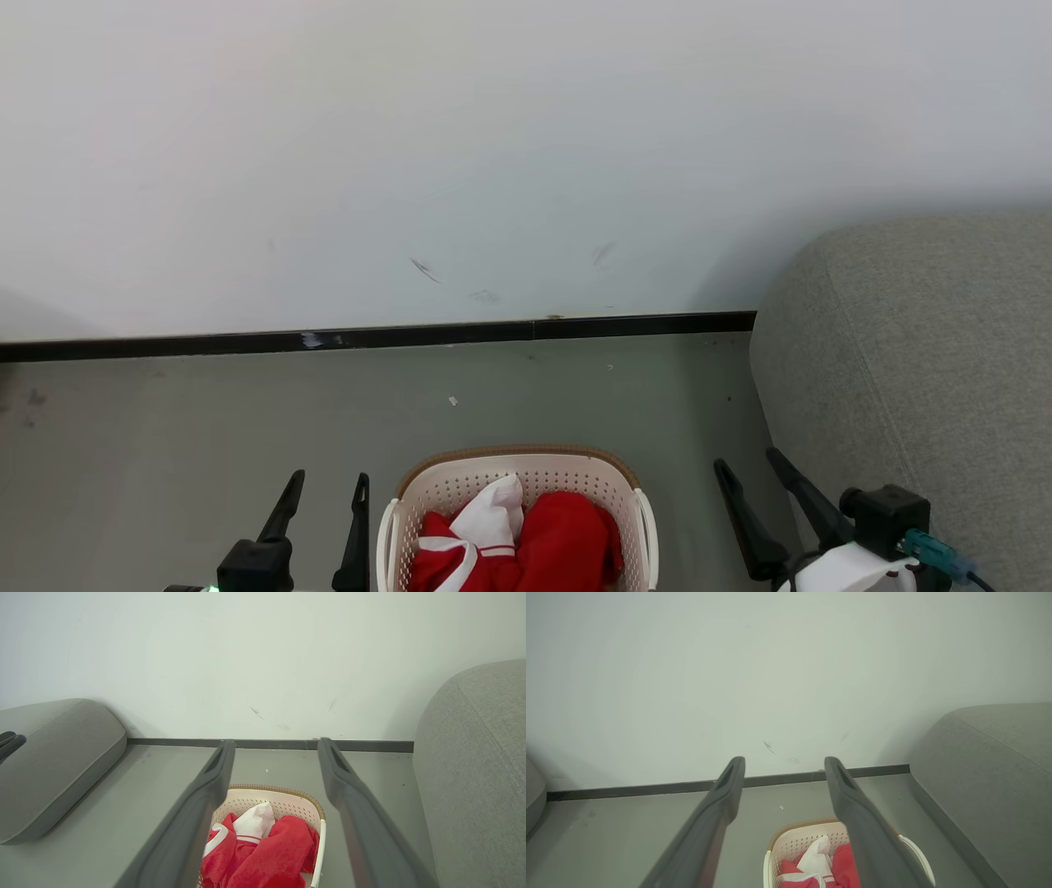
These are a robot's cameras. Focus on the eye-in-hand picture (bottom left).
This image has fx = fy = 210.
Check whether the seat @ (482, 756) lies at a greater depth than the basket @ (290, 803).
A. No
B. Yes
A.
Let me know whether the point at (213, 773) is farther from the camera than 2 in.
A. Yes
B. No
A.
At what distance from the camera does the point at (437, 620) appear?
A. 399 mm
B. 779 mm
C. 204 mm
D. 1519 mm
A.
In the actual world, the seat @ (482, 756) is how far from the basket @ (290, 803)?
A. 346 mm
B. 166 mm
A.
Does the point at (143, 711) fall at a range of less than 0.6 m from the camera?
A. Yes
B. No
B.
